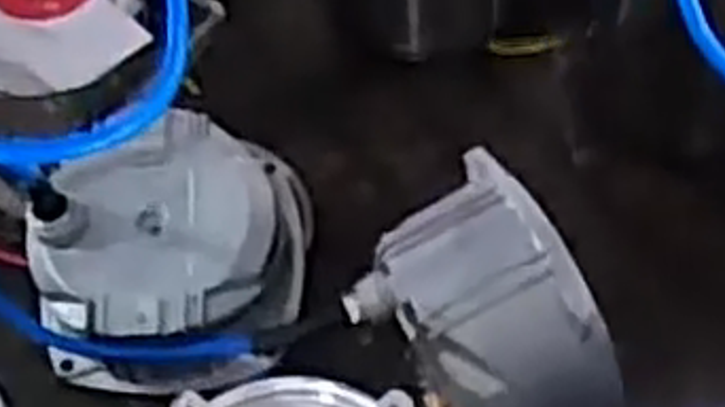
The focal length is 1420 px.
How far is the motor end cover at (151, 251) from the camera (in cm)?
70.4
